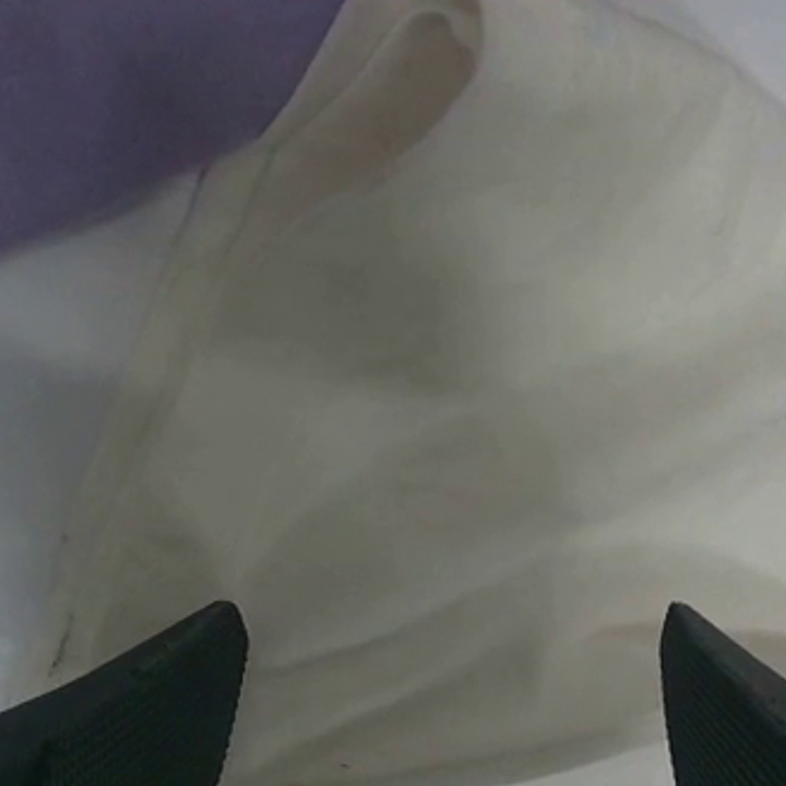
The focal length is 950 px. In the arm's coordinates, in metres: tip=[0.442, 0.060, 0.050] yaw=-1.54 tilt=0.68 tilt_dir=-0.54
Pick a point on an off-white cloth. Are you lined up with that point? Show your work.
Off-white cloth: pixel (544, 342)
Going straight down, the gripper lands at: (381, 550)
Offset right in the picture ≈ 0.033 m
Offset up in the picture ≈ 0.037 m
Picture right, in the arm's axes = (cos(yaw), sin(yaw)) = (cos(-1.54), sin(-1.54)) = (0.031, -1.000)
Picture up, in the arm's axes = (-sin(yaw), cos(yaw)) = (1.000, 0.031)
Move = offset right · picture right + offset up · picture up = 0.033 · (0.031, -1.000) + 0.037 · (1.000, 0.031) = (0.038, -0.032) m
New position = tip + move = (0.442, 0.060) + (0.038, -0.032) = (0.480, 0.028) m
Distance to move = √(0.038² + (-0.032)²) = 0.050 m
Lined up (within 0.02 m)? 0.050 ≥ 0.02, so no
